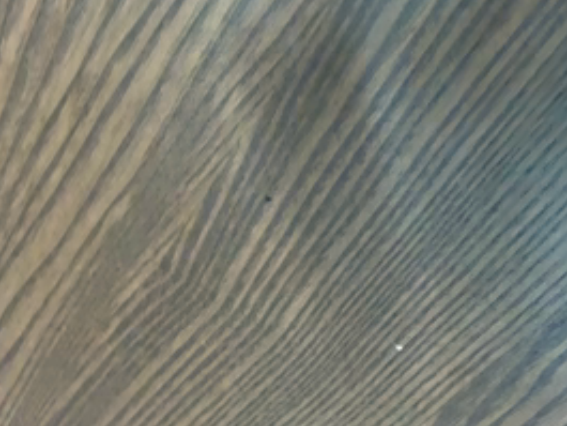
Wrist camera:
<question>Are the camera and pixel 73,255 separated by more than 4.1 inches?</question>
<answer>Yes</answer>
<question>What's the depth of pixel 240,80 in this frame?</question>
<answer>Approx. 7.0 inches</answer>
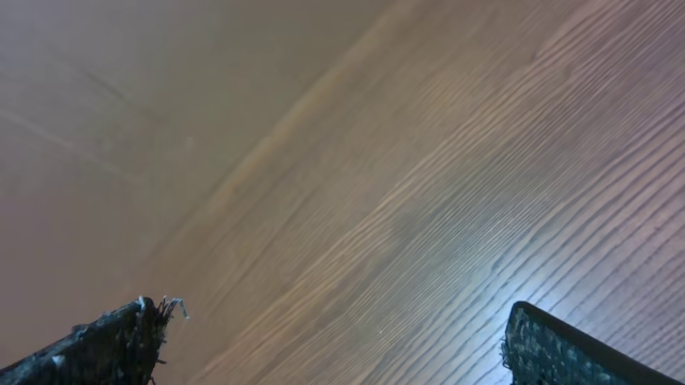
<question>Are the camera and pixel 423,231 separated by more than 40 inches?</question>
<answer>No</answer>
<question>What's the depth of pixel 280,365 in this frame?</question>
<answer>Approx. 17.8 inches</answer>
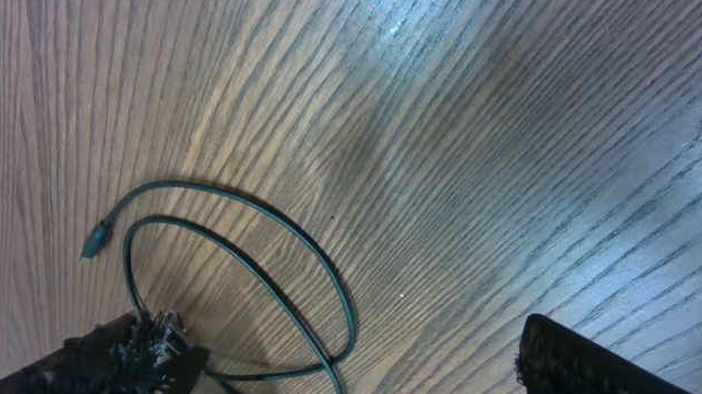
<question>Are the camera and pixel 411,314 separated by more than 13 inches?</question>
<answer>No</answer>
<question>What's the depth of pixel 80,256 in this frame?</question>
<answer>Approx. 11.2 inches</answer>
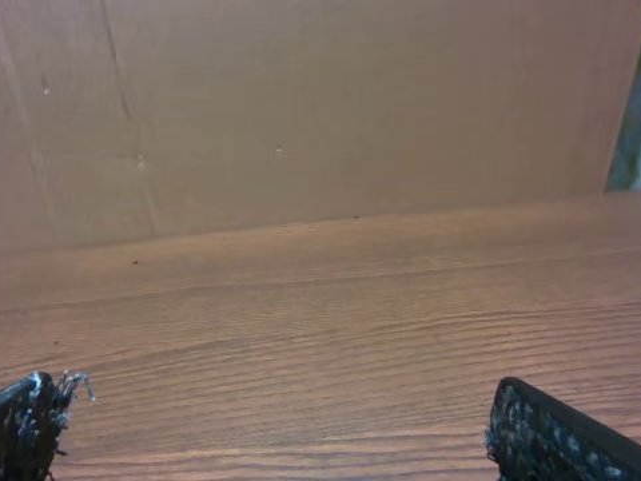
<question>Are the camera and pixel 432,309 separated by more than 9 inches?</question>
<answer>Yes</answer>
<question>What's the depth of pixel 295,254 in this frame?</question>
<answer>Approx. 21.8 inches</answer>
